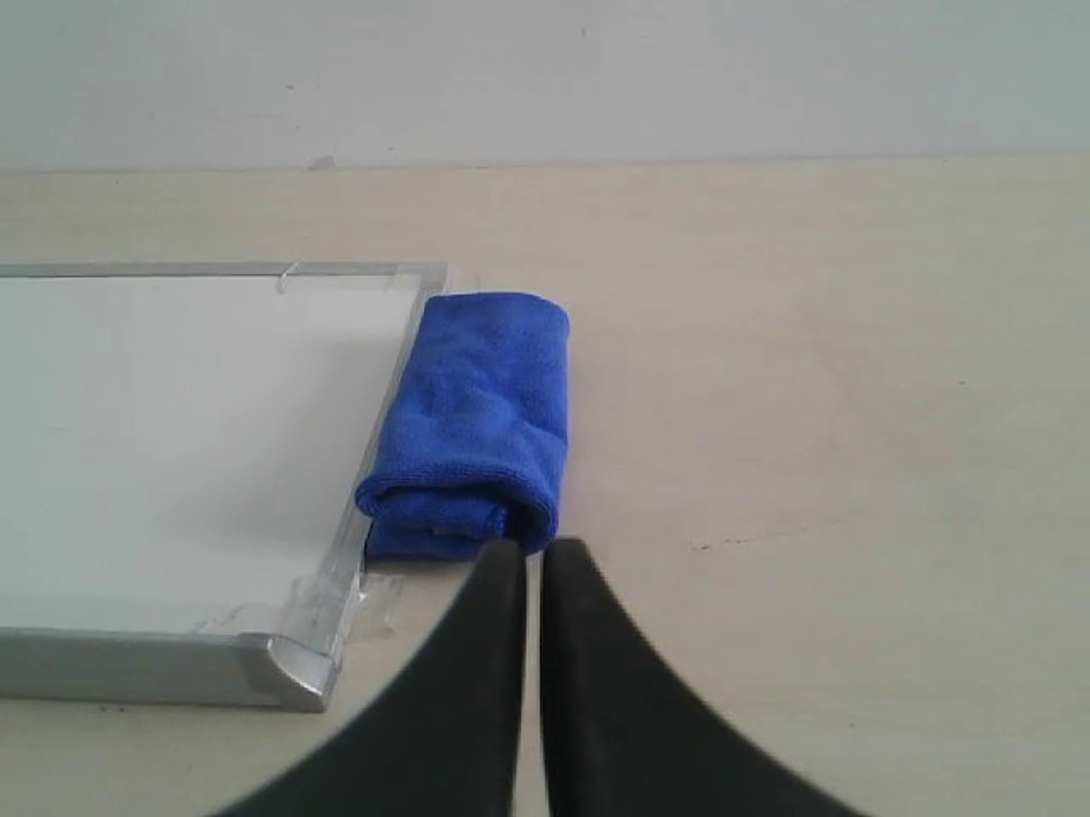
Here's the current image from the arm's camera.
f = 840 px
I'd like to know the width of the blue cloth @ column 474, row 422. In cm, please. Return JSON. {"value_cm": 8.4}
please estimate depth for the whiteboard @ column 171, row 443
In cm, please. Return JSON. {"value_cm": 41.2}
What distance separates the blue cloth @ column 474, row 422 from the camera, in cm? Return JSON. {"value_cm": 36.4}
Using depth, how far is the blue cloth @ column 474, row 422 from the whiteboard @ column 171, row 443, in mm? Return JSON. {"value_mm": 160}
